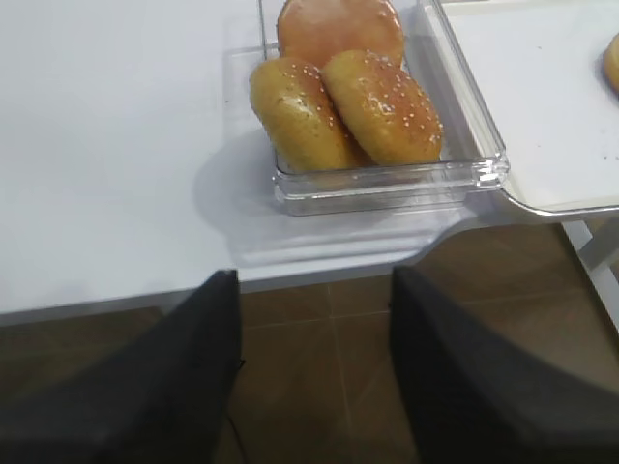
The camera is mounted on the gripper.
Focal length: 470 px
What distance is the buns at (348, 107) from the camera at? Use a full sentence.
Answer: The z-distance from the camera to the buns at (348, 107) is 256 mm.
